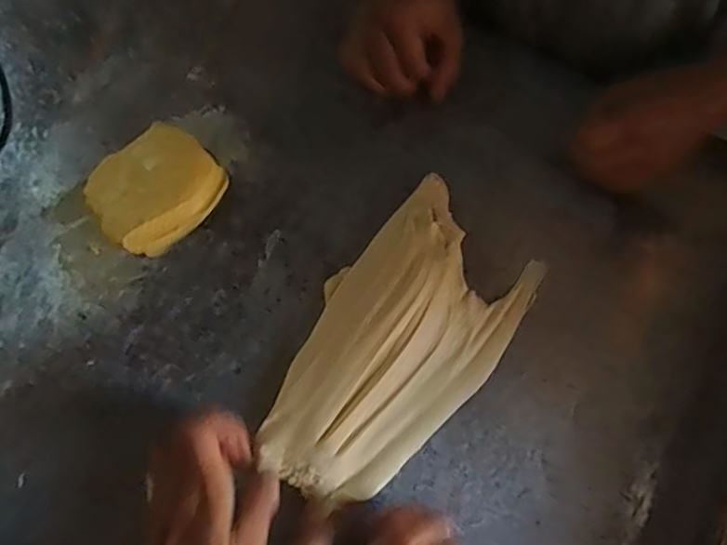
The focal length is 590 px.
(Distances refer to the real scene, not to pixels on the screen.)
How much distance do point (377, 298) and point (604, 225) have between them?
221mm

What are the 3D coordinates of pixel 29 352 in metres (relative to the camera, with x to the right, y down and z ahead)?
(-0.267, 0.064, 0.471)

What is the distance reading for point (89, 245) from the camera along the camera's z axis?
0.497 metres

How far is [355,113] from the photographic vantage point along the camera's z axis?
0.556m

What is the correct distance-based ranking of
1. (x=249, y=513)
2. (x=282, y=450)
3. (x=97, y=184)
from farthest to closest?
(x=97, y=184) → (x=282, y=450) → (x=249, y=513)

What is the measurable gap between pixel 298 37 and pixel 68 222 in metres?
0.272

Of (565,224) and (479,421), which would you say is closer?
(479,421)

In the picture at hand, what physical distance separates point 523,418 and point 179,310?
0.961ft

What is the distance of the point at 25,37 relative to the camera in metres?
0.556

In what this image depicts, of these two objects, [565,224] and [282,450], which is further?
[565,224]

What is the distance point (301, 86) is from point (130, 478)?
36.9 cm

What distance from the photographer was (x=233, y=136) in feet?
1.748

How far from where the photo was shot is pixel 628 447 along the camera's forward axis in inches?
18.76

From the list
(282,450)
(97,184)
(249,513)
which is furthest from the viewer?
(97,184)

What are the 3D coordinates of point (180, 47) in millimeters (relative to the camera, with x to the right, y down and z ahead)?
(-174, -214, 562)

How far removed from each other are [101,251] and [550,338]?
1.266 ft

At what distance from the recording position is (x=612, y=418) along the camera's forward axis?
1.581 feet

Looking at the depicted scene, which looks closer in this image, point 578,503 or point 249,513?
point 249,513

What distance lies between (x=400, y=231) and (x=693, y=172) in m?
0.281

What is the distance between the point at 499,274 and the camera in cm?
50.7

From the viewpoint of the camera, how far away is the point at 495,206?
1.713ft

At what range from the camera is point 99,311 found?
18.88 inches

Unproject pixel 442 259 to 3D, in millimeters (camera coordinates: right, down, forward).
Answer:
(65, -11, 485)
